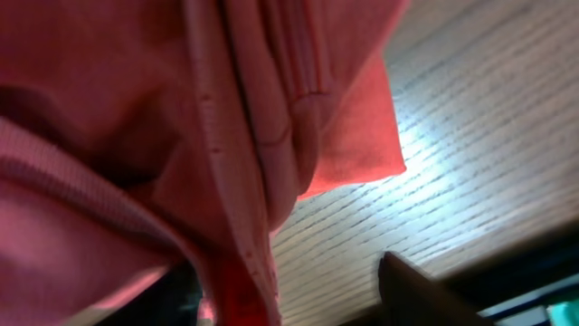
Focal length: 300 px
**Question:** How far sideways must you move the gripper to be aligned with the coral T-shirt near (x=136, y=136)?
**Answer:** 4.6 cm left

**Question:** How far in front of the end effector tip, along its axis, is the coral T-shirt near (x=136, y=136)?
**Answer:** about 1.2 cm

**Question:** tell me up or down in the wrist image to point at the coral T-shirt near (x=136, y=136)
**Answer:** up

